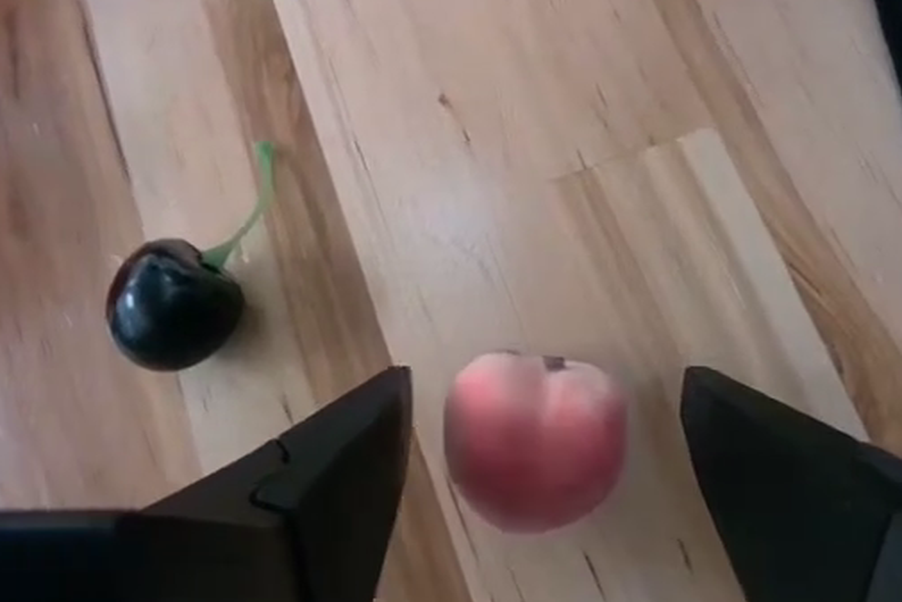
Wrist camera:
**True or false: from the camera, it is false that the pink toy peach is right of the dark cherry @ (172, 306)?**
False

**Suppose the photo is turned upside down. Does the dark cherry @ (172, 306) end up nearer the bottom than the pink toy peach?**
Yes

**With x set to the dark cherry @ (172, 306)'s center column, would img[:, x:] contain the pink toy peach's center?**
Yes

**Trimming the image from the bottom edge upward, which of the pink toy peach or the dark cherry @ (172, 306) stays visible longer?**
The dark cherry

